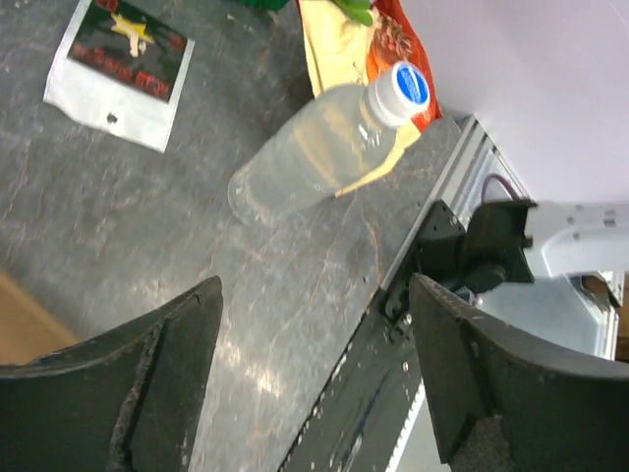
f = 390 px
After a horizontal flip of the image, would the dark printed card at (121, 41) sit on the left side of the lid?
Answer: No.
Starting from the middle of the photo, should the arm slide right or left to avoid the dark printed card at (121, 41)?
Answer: Right.
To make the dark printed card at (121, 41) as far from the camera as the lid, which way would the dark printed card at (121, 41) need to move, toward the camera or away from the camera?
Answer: Toward the camera.
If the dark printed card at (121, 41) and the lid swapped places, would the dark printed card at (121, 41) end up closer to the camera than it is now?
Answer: Yes.
